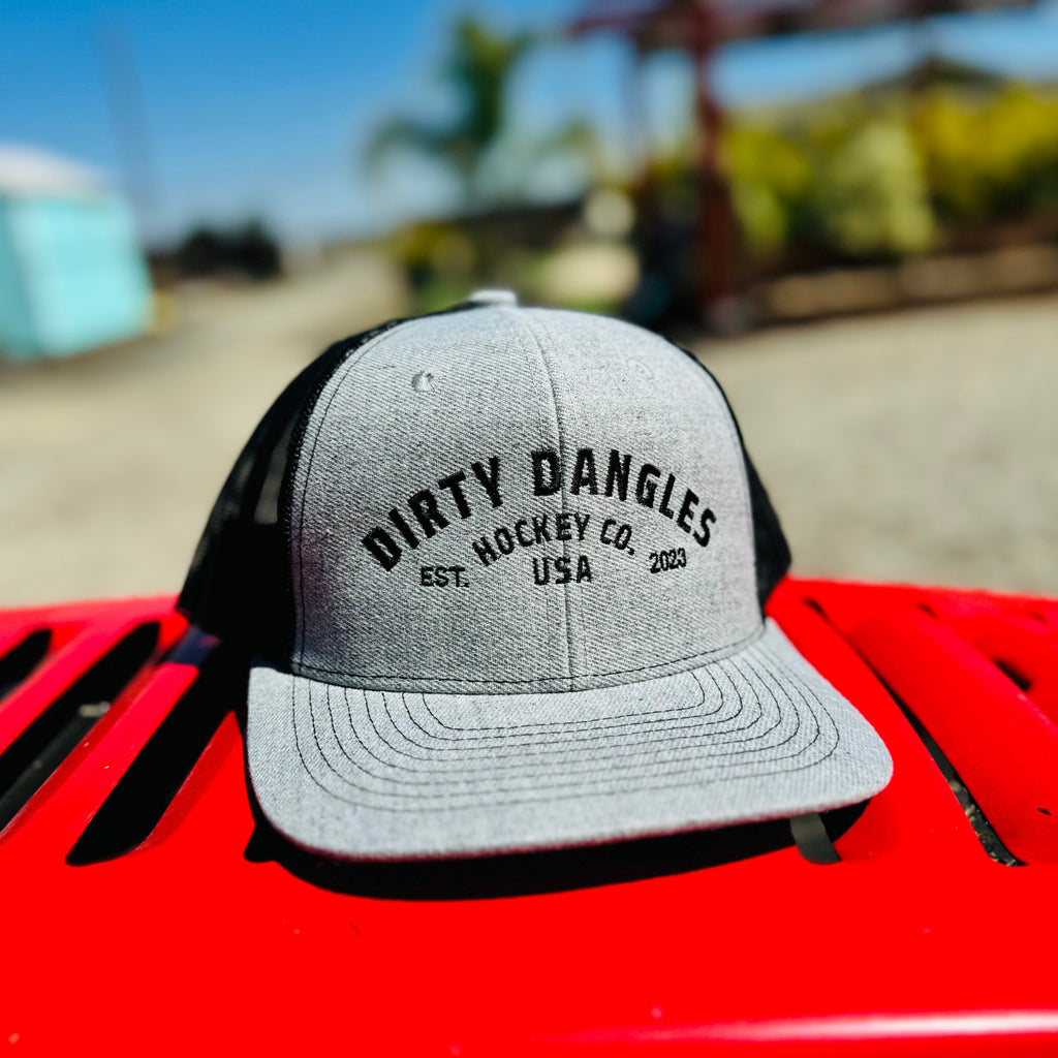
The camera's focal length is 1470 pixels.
the curved brim at [555, 758] longest dimension ... 170 millimeters
camera-to-trucker hat at [512, 599] distance ... 434 millimeters
breadth of the gray crown panel at [517, 542] ... 137 millimeters
direct distance the gray crown panel at [517, 542]–the curved brim at [555, 758] ... 68 millimeters
true width of the trucker hat at [512, 599] ... 171 millimeters
range the seam on hat crown at [563, 461] to the trucker hat at [512, 599] ... 43 millimeters
